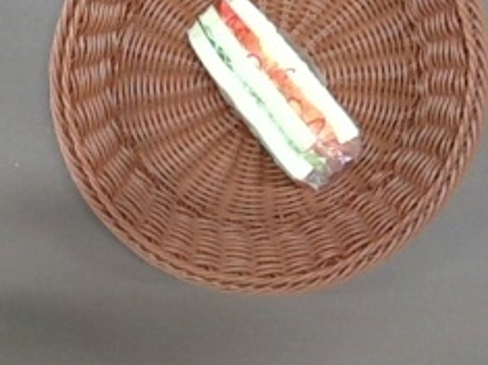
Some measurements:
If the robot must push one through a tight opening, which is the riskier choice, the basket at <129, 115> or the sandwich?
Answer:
The basket.
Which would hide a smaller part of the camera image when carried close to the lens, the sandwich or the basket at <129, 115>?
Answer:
The sandwich.
